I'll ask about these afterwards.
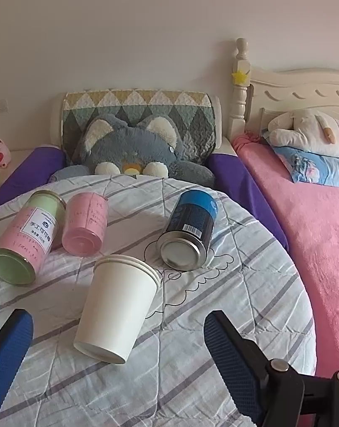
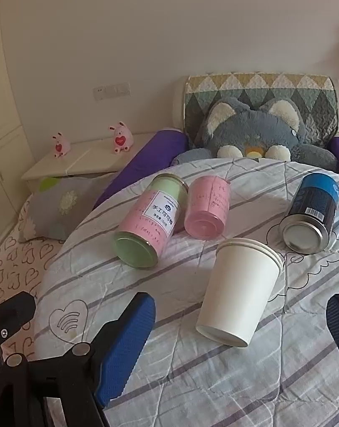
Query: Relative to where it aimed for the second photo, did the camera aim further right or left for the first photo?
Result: Right.
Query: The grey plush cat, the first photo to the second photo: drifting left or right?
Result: Right.
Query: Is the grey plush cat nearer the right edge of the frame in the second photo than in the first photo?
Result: Yes.
